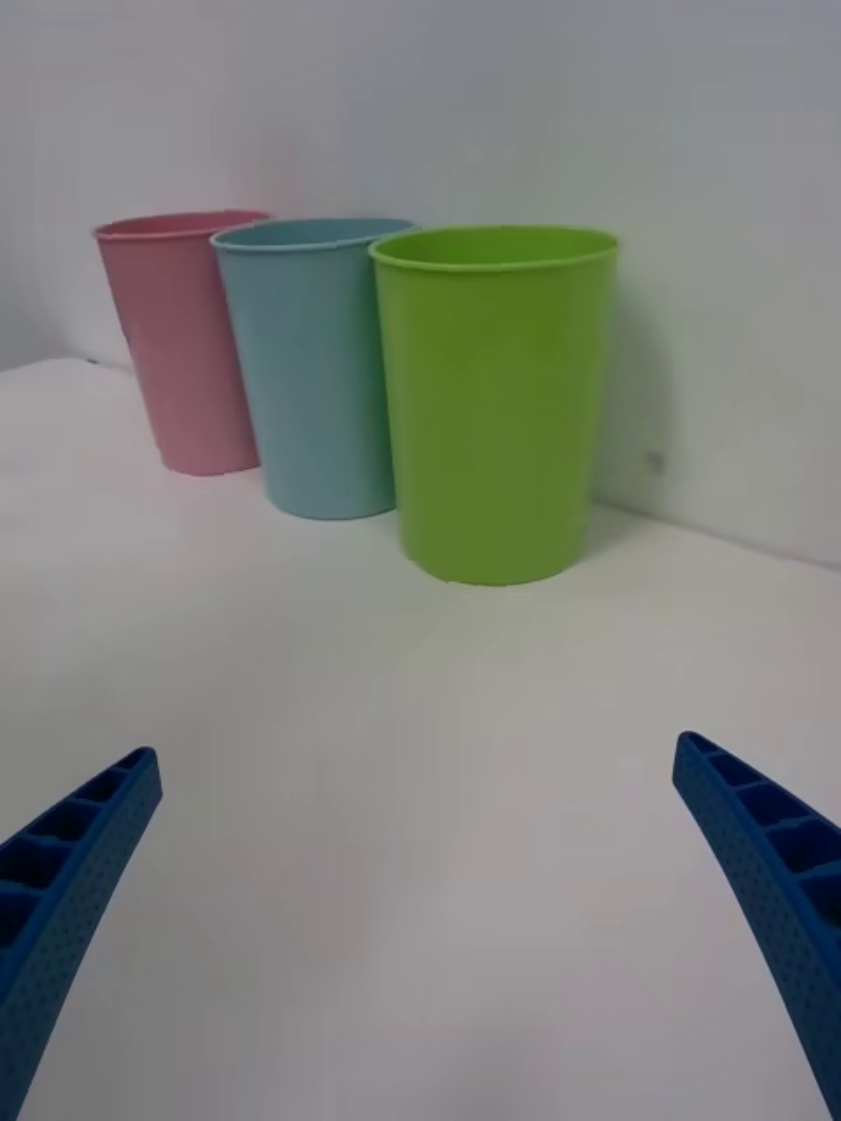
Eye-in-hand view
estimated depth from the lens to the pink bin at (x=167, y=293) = 585 millimeters.
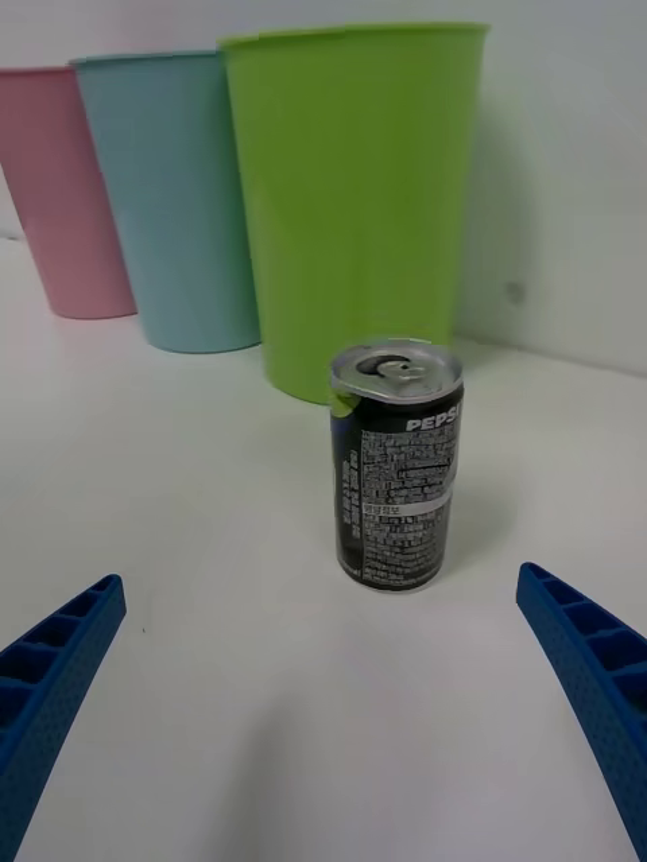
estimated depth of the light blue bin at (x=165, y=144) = 380 millimeters.
